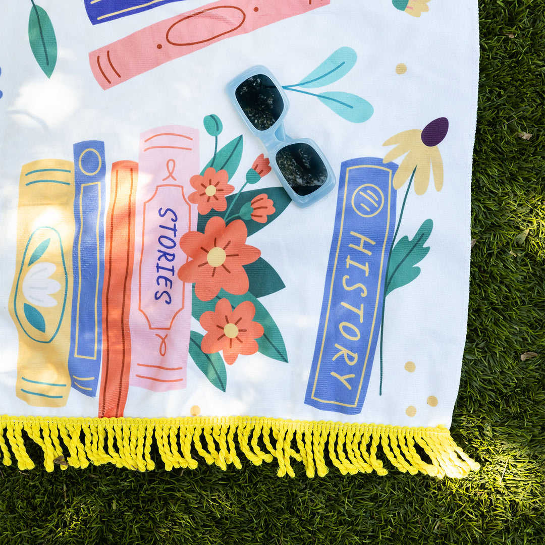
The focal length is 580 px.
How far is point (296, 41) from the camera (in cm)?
56.5
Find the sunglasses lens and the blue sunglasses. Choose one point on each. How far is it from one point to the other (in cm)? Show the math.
Sunglasses lens: at (260, 101), depth: about 55.8 cm
Blue sunglasses: at (278, 145), depth: about 55.6 cm
Difference in the image plane: about 4.7 cm
Depth difference = 55.8 - 55.6 = 0.2 cm
Total distance = sqrt(difference in the image plane^2 + depth difference^2) = sqrt(4.7^2 + 0.2^2) = 4.7 cm
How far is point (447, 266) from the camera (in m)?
0.56
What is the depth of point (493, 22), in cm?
58.9
